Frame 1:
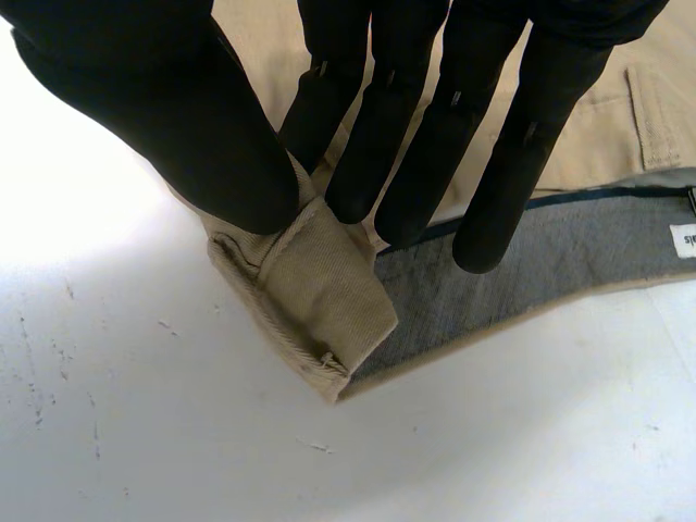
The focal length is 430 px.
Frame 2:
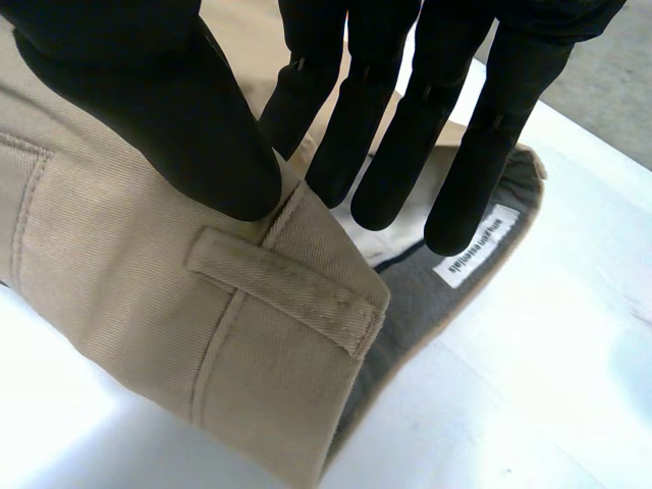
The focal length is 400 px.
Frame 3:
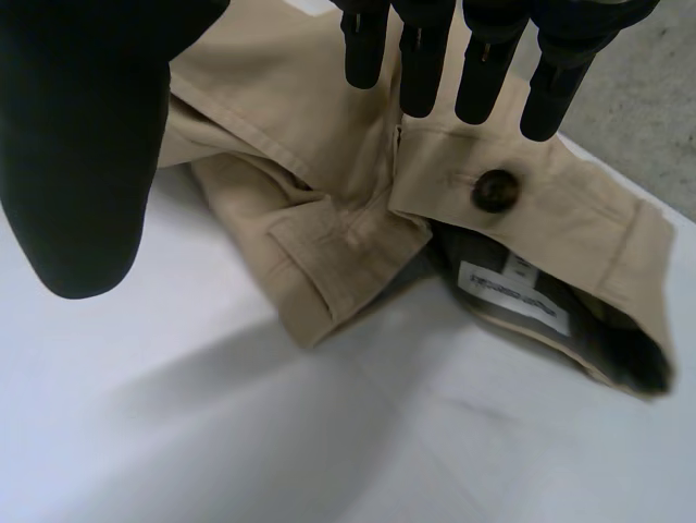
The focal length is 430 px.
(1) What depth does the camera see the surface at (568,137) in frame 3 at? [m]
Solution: 0.607 m
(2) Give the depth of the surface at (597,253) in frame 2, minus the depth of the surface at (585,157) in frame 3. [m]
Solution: -0.248 m
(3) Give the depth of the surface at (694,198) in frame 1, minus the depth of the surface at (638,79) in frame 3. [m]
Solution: -0.300 m
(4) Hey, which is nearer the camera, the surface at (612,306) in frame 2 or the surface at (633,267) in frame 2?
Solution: the surface at (612,306) in frame 2
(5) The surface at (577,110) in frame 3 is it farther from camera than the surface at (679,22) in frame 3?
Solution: yes
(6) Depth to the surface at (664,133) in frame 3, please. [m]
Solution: 0.531 m
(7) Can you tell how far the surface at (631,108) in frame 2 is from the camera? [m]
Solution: 0.551 m
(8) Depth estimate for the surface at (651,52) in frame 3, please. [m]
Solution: 0.515 m
